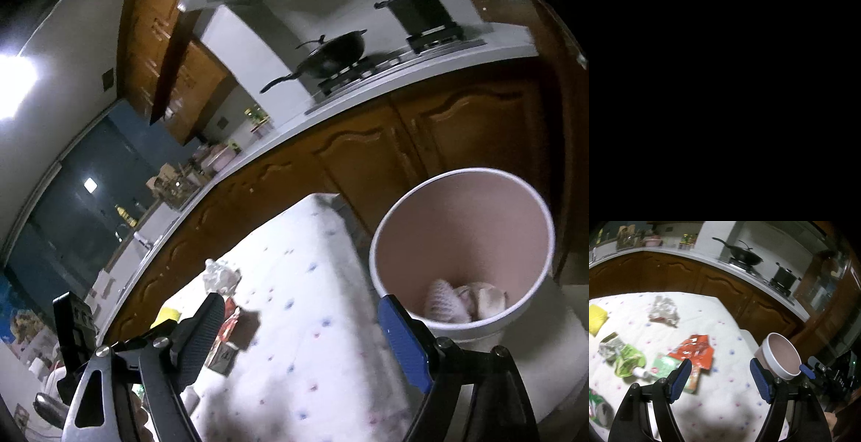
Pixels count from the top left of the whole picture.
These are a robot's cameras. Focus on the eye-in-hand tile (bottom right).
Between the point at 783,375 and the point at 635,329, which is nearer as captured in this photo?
the point at 635,329

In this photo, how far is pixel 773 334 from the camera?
393 mm

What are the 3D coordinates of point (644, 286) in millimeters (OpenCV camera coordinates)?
(-980, -597, 995)

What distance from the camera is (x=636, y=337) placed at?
0.641ft

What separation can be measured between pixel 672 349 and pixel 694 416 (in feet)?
0.494

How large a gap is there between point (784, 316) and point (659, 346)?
0.821 metres

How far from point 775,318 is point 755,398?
2.282 ft

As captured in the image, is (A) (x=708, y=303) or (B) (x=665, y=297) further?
(A) (x=708, y=303)

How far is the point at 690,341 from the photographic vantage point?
0.208m

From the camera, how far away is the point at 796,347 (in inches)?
26.36

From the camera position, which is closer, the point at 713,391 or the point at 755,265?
the point at 713,391

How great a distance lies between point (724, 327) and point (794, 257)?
125.4 cm

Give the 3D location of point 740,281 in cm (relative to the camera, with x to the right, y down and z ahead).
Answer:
(14.4, -36.5, 67.8)

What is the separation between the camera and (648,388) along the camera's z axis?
0.064 metres

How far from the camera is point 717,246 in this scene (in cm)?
78.6

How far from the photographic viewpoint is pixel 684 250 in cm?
86.8

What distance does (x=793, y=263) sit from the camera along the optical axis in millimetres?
783

